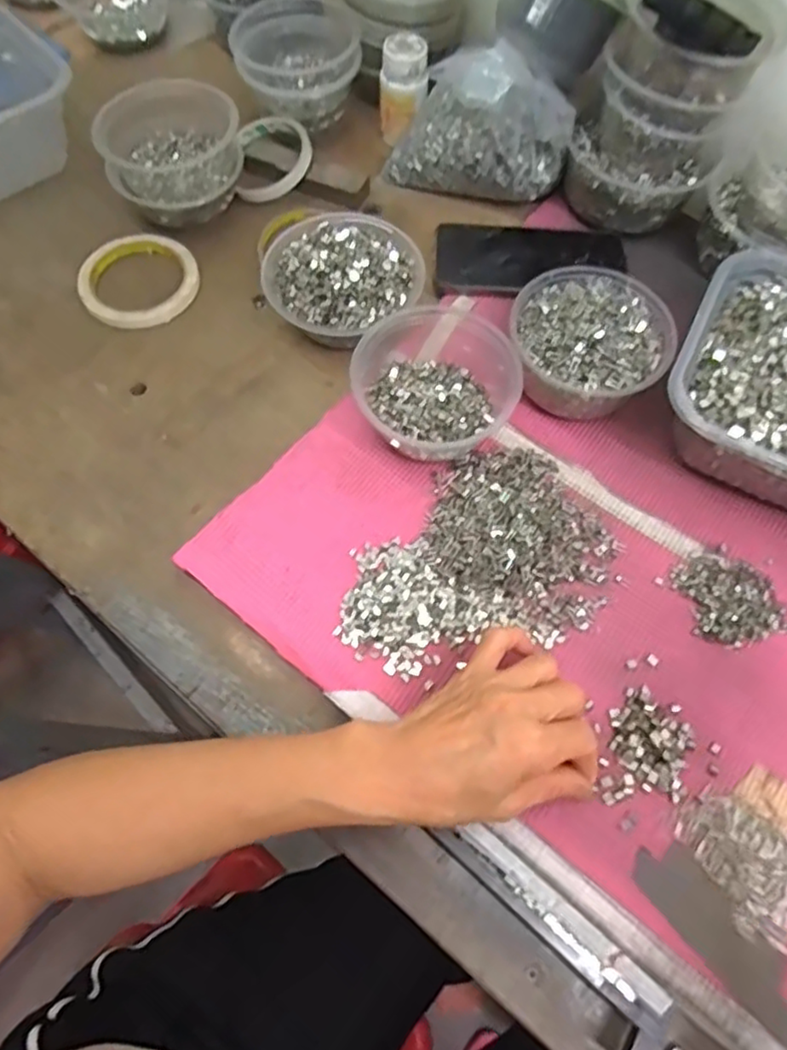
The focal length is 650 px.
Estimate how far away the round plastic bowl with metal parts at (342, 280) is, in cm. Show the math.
Endpoints: (260, 280), (425, 280)
Real span ≈ 13.2 cm
Span in pixels = 425 - 260 = 165 px
Distance = focal length · real span / span in pixels = 650 · 13.2 / 165 = 52.0 cm
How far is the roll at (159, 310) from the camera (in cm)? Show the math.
Endpoints: (76, 281), (200, 281)
Real span ≈ 10.5 cm
Span in pixels = 200 - 76 = 124 px
Distance = focal length · real span / span in pixels = 650 · 10.5 / 124 = 55.0 cm
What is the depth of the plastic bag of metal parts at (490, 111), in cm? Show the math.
Endpoints: (387, 160), (566, 160)
Real span ≈ 15.5 cm
Span in pixels = 566 - 387 = 179 px
Distance = focal length · real span / span in pixels = 650 · 15.5 / 179 = 56.3 cm
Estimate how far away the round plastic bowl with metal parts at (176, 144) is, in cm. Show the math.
Endpoints: (96, 151), (243, 152)
Real span ≈ 12.6 cm
Span in pixels = √((243 - 96)² + (152 - 151)²) = 147 px
Distance = focal length · real span / span in pixels = 650 · 12.6 / 147 = 55.7 cm
